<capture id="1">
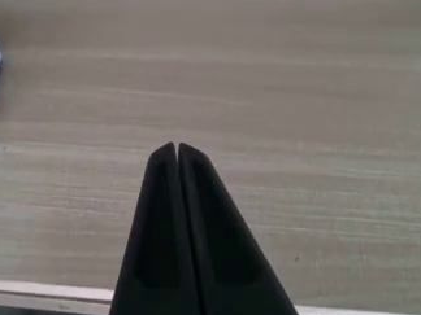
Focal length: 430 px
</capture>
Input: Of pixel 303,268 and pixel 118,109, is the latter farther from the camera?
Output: yes
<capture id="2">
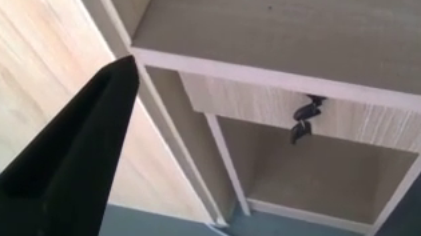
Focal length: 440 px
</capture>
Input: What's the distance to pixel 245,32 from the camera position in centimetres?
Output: Its depth is about 38.7 centimetres.
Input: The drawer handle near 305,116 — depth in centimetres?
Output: Somewhere near 41.6 centimetres.
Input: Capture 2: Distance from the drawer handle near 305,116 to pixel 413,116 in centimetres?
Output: Roughly 10.6 centimetres.
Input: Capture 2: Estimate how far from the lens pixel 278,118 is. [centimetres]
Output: Somewhere near 48.2 centimetres.
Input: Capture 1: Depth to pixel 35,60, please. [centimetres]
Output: About 45.9 centimetres.
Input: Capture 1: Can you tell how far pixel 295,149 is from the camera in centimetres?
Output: Pixel 295,149 sits about 42.7 centimetres away.
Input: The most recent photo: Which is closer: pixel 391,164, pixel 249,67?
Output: Closer: pixel 249,67
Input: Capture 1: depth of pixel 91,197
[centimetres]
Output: It's 37.0 centimetres away.
